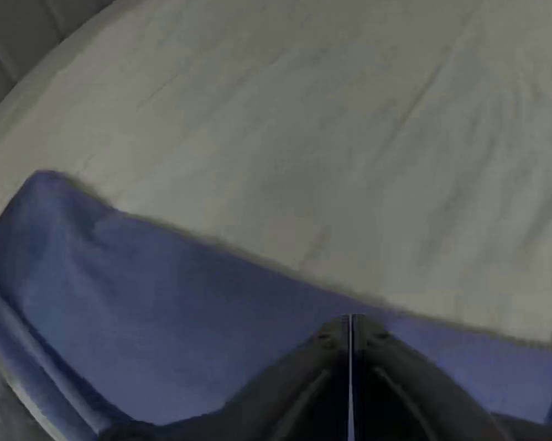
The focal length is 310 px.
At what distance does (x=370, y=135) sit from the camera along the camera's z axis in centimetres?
22.6

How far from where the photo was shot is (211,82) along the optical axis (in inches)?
11.96

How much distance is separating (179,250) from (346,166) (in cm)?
13.1

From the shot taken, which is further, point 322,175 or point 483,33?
point 483,33

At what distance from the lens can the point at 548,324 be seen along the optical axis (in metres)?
0.131

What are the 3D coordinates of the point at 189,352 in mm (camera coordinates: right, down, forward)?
(-53, 77, 175)

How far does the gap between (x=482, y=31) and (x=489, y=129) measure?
185mm

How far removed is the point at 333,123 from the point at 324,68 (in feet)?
0.261

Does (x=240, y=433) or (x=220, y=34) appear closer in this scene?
(x=240, y=433)

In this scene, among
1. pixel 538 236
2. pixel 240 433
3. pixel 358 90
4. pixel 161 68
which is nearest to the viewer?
pixel 240 433

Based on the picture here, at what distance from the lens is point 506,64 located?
0.237m

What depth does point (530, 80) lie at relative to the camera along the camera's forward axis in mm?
221

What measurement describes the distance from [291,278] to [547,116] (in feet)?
0.863

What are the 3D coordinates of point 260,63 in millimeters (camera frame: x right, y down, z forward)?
(-22, -162, 303)

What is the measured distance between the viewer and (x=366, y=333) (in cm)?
9.7

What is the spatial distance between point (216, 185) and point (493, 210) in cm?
19.9

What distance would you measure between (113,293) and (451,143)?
0.894ft

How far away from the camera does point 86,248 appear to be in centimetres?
23.4

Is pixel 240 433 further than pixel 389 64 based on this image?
No

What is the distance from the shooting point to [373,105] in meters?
0.241

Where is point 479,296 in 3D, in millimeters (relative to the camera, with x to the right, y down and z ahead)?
(115, 48, 153)

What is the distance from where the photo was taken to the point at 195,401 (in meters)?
0.159

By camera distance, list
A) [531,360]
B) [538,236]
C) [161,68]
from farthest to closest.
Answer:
[161,68] → [538,236] → [531,360]
